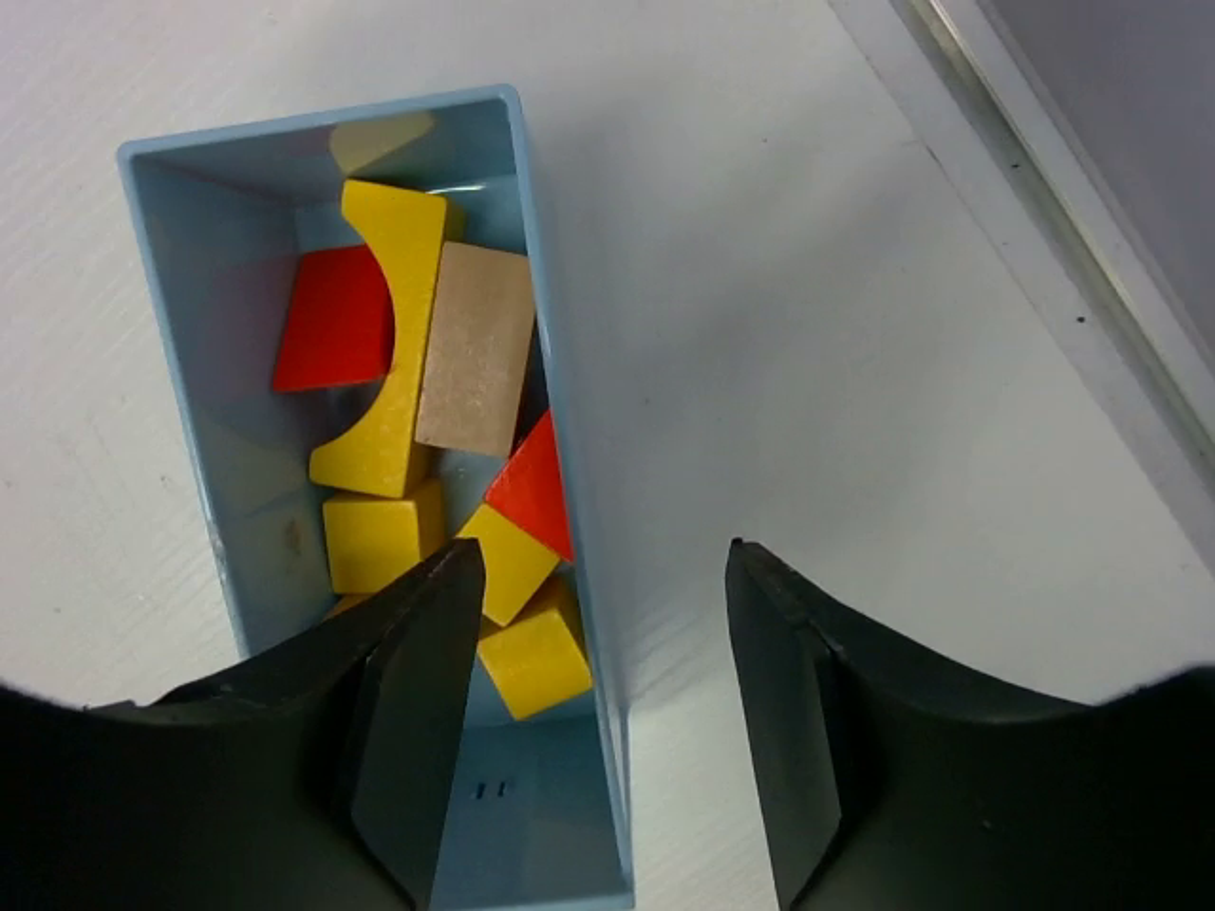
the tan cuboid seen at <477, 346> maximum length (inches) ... 1.9
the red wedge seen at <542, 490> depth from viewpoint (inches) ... 7.4
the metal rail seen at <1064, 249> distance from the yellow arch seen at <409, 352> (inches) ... 7.2
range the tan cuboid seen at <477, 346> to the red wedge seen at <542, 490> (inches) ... 1.5
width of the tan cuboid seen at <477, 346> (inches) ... 1.0
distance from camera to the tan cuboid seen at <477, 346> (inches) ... 7.2
